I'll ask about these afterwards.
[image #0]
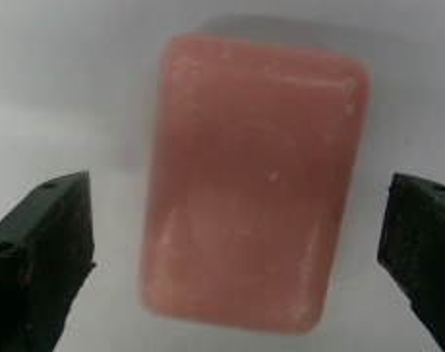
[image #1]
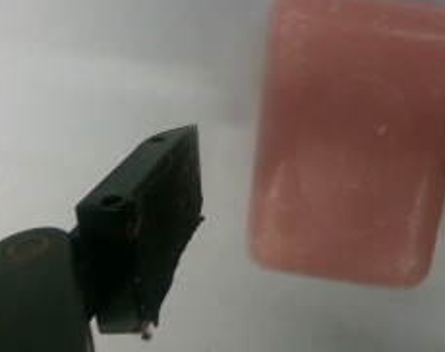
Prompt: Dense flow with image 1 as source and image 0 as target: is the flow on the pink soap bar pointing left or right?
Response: Left

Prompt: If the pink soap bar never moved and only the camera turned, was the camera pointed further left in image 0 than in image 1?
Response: No

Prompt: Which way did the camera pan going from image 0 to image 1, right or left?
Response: Left

